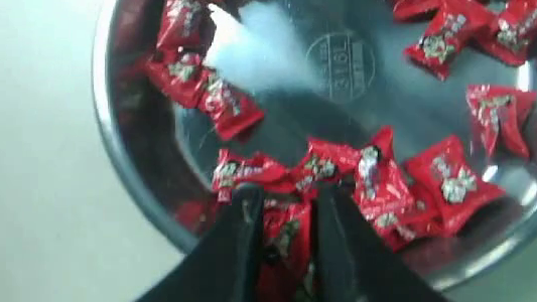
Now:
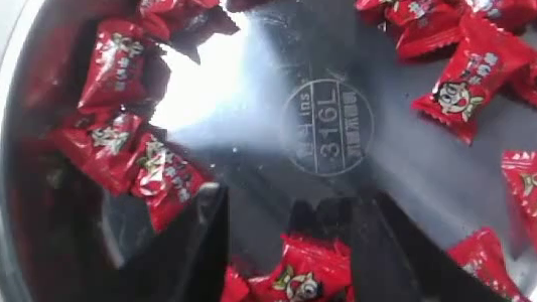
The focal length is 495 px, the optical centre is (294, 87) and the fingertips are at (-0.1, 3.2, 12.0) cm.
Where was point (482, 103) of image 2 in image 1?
[453, 50]
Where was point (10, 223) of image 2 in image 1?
[116, 125]
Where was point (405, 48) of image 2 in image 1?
[400, 11]
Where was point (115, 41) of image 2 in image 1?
[182, 0]
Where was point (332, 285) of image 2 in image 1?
[345, 167]
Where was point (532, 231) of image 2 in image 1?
[484, 135]
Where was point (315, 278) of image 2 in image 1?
[333, 162]
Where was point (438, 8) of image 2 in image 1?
out of view
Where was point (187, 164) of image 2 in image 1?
[238, 90]
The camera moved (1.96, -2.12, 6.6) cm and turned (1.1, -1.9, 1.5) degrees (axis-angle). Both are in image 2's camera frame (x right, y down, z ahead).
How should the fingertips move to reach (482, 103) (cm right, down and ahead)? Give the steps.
Same point in image 1: (453, 50)
Lens distortion: small
With the camera's turn undone = (453, 50) rotated by (-1.1, 1.9, -1.5) degrees = (470, 55)
Shift in y = 55 − 103 = -48 px
Pixels from centre = 55 − 87 = -32 px
Depth = (focal length × move down − pixels from centre × move ahead) / shift = (495 × (-2.12) − (-32) × 6.6) / (-48) = (-1049.4 − (-211.2)) / (-48) = -838.2 / (-48) = 17.5 cm
Right of the camera = (x − centre x) × depth / focal length = (482 − 294) × 17.5 / 495 = 6.6 cm
Down from the camera = (y − centre y) × depth / focal length = (103 − 87) × 17.5 / 495 = 0.6 cm
From the fingertips = (right, down, depth) − fingertips = (6.6, 0.6, 17.5) − (-0.1, 3.2, 12.0) = (6.7, -2.6, 5.5) cm
Would the fingertips close on that exact spot? no
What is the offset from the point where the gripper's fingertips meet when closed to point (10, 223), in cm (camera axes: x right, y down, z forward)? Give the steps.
Same point in image 1: (116, 125)
Lens distortion: small
With the camera's turn undone = (116, 125) rotated by (-1.1, 1.9, -1.5) degrees = (135, 138)
Shift in x = 135 − 10 = 125 px
Pixels from centre = 135 − 294 = -159 px
Depth = (focal length × move right − pixels from centre × move ahead) / shift = (495 × 1.96 − (-159) × 6.6) / 125 = (970.2 − (-1049.4)) / 125 = 2019.6 / 125 = 16.2 cm
Right of the camera = (x − centre x) × depth / focal length = (10 − 294) × 16.2 / 495 = -9.3 cm
Down from the camera = (y − centre y) × depth / focal length = (223 − 87) × 16.2 / 495 = 4.5 cm
From the fingertips = (right, down, depth) − fingertips = (-9.3, 4.5, 16.2) − (-0.1, 3.2, 12.0) = (-9.2, 1.3, 4.2) cm
Would the fingertips close on that exact spot? no
